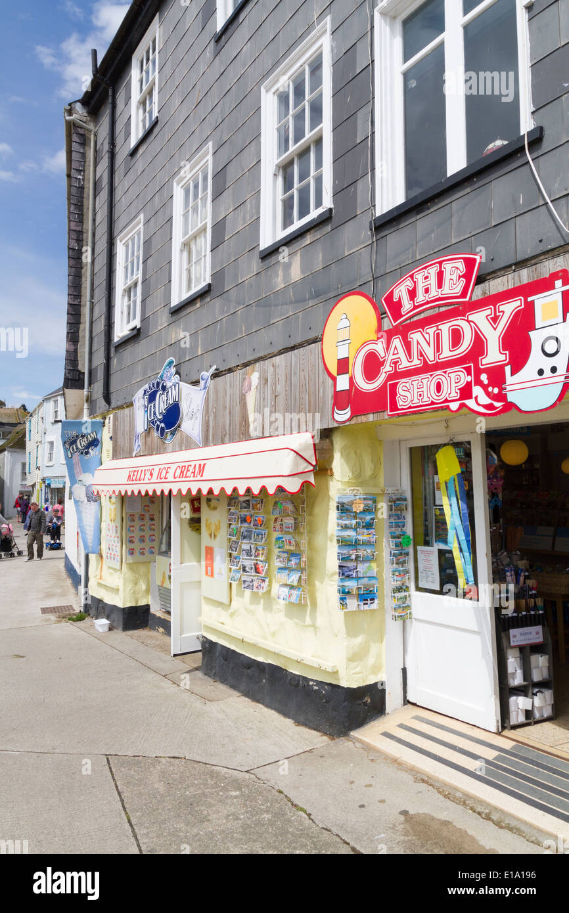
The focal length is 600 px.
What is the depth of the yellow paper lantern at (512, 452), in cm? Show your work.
Edge pixels: (499, 452), (528, 452)
True size ≈ 29.9 cm
Size in pixels = 528 − 499 = 29 px
Distance = focal length × true size ÷ size in pixels = 600 × 29.9 ÷ 29 = 618.6 cm
